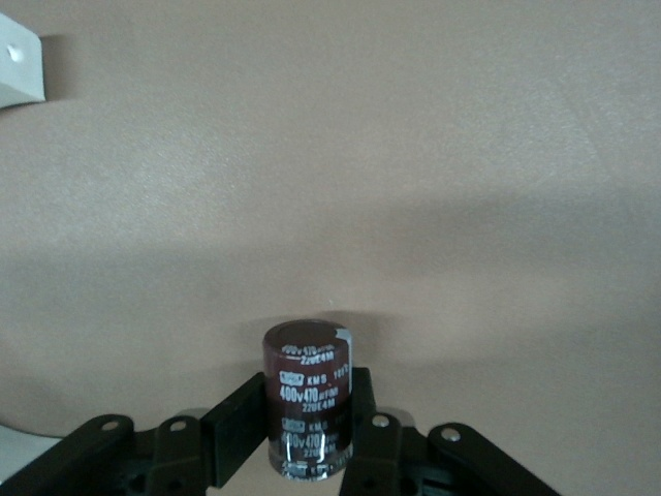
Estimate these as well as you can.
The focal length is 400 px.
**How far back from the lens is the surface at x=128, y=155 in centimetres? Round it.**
16 cm

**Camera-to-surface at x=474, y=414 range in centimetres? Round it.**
17 cm

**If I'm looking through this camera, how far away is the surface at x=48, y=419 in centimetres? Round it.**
18 cm

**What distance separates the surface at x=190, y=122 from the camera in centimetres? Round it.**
16 cm

